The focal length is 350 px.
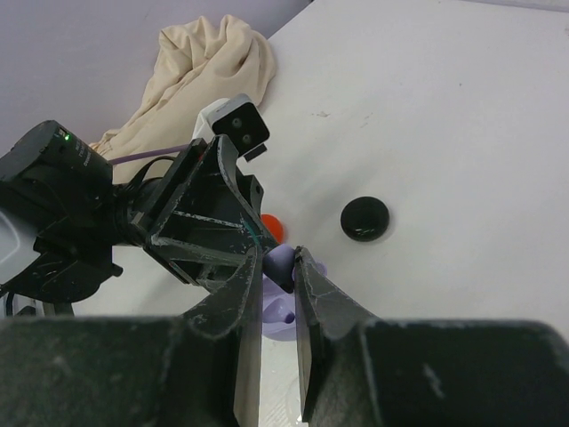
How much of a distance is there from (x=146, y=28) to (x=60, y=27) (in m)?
0.127

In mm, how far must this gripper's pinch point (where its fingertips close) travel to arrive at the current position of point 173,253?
92

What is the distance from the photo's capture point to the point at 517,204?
1.010 ft

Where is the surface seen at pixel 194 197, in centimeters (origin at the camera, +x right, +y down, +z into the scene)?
(-6.0, -1.1, 23.2)

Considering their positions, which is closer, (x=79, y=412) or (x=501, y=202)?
(x=79, y=412)

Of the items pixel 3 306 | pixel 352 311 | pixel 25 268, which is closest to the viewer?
pixel 352 311

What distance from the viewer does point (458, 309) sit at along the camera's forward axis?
0.923ft

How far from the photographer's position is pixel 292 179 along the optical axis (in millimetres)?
432

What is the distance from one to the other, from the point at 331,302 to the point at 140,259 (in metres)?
0.431

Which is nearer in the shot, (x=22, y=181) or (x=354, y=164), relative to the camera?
(x=22, y=181)

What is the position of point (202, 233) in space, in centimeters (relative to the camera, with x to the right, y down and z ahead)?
(-5.1, 1.2, 21.6)

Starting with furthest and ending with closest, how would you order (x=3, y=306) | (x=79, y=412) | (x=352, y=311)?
(x=3, y=306) → (x=352, y=311) → (x=79, y=412)

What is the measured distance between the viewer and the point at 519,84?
0.376m

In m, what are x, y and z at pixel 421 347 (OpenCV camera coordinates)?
(0.013, 0.013, 0.033)

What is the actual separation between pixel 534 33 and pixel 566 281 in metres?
0.313

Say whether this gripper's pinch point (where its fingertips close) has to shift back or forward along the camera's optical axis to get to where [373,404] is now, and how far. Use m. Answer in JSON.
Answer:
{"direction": "back", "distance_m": 0.114}

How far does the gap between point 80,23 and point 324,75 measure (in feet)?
1.271

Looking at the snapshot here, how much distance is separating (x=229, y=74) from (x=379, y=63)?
215 mm

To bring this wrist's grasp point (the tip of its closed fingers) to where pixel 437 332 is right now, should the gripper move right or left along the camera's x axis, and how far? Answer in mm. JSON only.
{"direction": "right", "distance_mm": 17}

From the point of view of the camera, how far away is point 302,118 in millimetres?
489

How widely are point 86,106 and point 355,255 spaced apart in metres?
0.539

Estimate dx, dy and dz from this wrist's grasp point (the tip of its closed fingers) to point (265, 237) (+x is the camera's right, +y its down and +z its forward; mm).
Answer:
(-9, -4, 47)

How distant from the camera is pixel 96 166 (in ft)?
0.850

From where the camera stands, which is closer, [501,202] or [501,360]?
[501,360]

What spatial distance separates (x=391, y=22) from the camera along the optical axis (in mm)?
531

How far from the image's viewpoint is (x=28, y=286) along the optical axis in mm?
277

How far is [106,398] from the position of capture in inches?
1.18
